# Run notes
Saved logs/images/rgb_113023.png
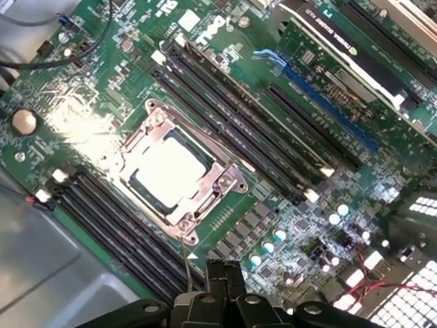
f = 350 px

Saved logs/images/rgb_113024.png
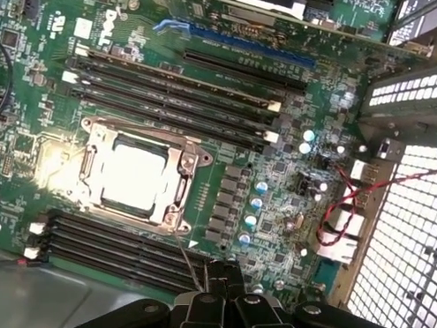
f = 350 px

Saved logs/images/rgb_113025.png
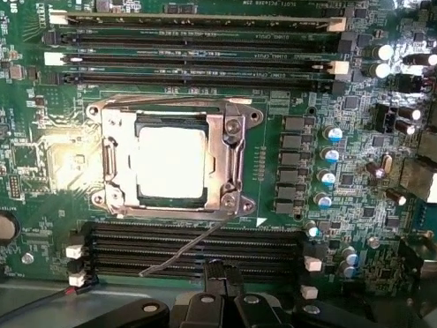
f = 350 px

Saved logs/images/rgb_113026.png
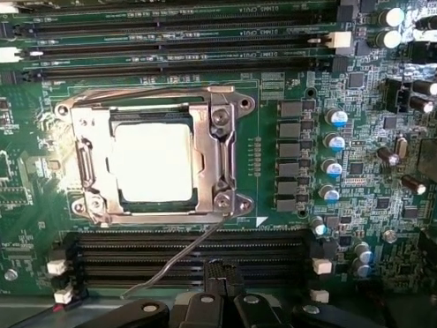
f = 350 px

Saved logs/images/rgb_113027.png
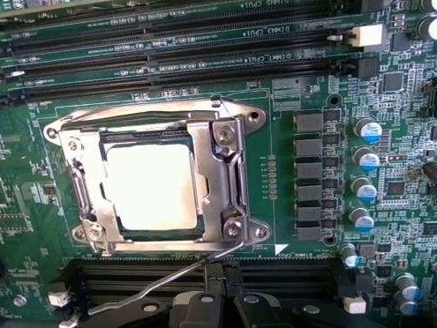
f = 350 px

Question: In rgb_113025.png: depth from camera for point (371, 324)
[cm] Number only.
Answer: 9.3

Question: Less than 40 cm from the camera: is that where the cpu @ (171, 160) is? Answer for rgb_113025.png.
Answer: Yes

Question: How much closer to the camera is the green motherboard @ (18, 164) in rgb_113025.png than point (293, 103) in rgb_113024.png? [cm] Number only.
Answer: 4.6

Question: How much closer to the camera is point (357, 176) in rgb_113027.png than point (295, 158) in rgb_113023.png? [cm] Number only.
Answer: 10.7

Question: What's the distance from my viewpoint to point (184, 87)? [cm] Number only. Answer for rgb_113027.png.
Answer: 14.4

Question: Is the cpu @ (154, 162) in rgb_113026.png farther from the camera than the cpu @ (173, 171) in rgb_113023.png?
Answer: No

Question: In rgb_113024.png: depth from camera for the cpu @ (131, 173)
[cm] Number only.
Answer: 25.2

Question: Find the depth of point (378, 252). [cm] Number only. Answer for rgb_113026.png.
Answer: 20.6

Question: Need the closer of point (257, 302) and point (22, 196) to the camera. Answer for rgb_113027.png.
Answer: point (257, 302)

